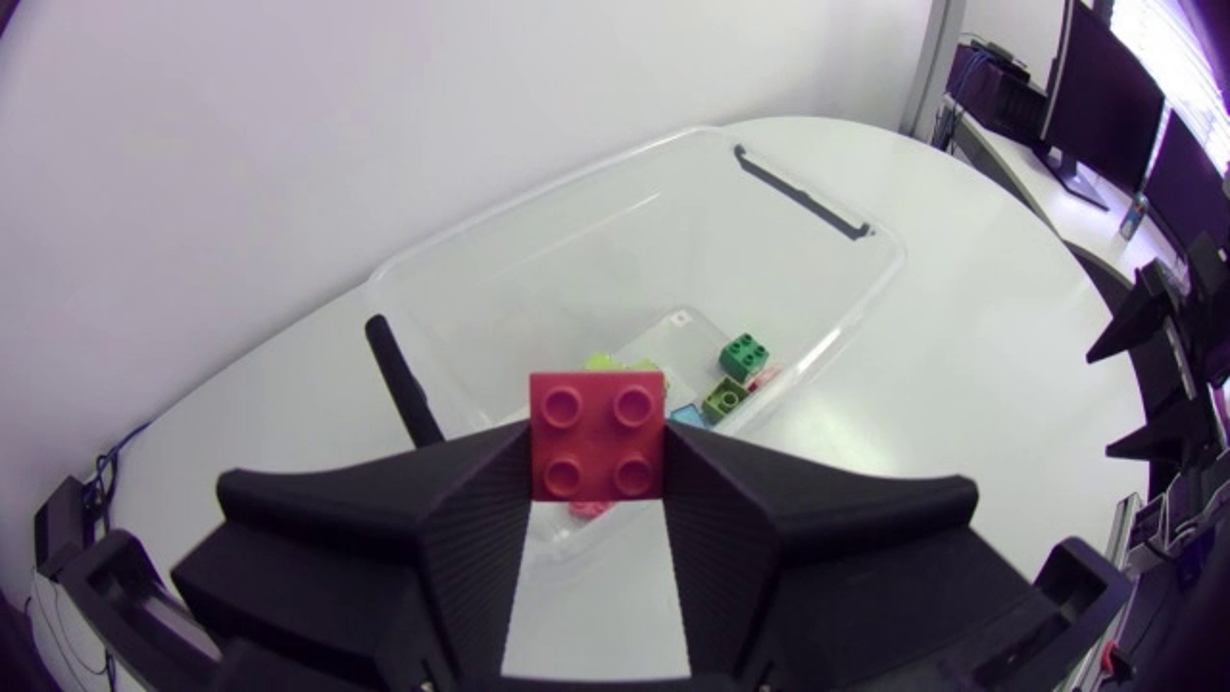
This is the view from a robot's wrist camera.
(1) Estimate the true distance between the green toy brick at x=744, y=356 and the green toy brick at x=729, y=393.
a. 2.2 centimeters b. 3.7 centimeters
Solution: b
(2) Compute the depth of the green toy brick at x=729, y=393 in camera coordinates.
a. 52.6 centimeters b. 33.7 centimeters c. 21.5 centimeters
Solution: b
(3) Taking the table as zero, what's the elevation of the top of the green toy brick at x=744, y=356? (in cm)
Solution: 2.7 centimeters
